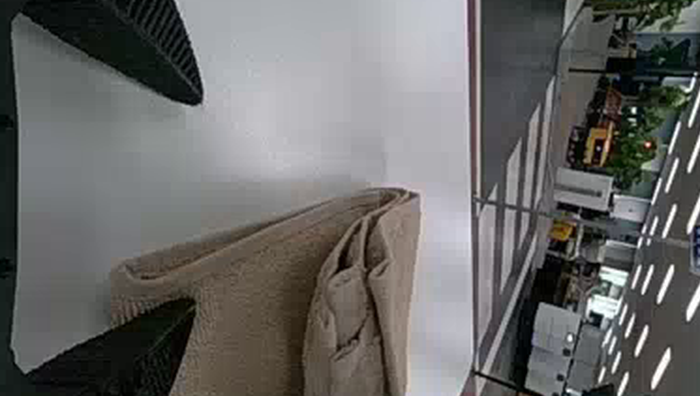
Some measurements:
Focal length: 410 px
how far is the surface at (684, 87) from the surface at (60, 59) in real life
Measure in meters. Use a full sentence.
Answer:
As the crow flies, the surface at (60, 59) to the surface at (684, 87) is 11.589 m.
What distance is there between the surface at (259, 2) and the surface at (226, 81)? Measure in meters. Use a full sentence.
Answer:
Measured point to point, the surface at (259, 2) and the surface at (226, 81) are 0.043 m apart.
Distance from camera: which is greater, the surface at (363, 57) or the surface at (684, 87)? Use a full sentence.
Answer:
Of the surface at (363, 57) and the surface at (684, 87), the camera is farther from the surface at (684, 87).
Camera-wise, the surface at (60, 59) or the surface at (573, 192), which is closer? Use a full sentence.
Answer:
Comparing the surface at (60, 59) and the surface at (573, 192), the smaller distance from the camera belongs to the surface at (60, 59).
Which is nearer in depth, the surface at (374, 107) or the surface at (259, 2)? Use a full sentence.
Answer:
Of the surface at (259, 2) and the surface at (374, 107), the one nearer the lens is the surface at (259, 2).
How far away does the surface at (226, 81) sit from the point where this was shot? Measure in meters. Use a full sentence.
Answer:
The distance between the lens and the surface at (226, 81) is 0.192 m.
